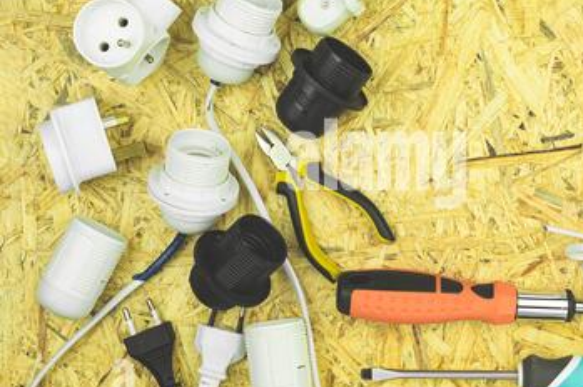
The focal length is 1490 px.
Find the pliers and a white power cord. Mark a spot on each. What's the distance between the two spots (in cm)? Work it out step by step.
Pliers: at (298, 206), depth ≈ 95.2 cm
White power cord: at (288, 266), depth ≈ 94.8 cm
Offset across the image ≈ 3.9 cm
Depth offset = 95.2 - 94.8 = 0.4 cm
Distance = √(offset across the image² + depth offset²) = √(3.9² + 0.4²) = 3.9 cm
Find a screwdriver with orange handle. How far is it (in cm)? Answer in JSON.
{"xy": [465, 299], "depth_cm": 93.5}
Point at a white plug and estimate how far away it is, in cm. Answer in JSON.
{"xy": [129, 29], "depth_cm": 92.5}
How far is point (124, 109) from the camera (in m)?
0.977
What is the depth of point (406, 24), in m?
0.976
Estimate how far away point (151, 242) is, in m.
0.968
